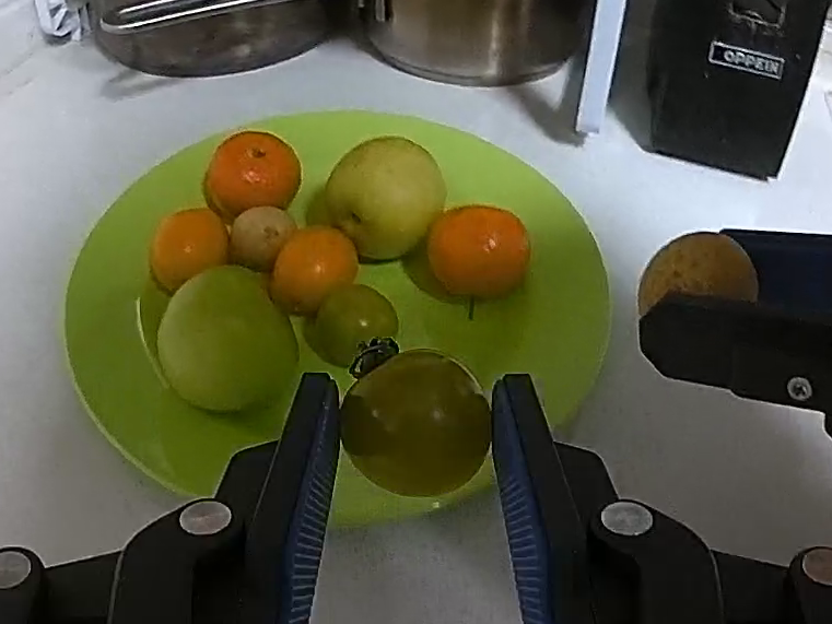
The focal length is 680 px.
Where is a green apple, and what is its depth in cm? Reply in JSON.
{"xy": [226, 339], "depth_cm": 20.6}
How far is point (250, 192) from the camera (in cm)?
28.4
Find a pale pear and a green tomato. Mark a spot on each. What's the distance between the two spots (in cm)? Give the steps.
Pale pear: at (385, 197), depth ~ 26.6 cm
Green tomato: at (414, 434), depth ~ 11.5 cm
Offset across the image ~ 4.9 cm
Depth offset = 26.6 - 11.5 = 15.1 cm
Straight-line distance = sqrt(offset across the image**2 + depth offset**2) = sqrt(4.9**2 + 15.1**2) = 15.9 cm
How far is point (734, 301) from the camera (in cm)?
12.2
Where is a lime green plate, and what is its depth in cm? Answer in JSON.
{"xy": [565, 290], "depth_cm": 26.6}
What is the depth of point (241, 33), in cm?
40.0
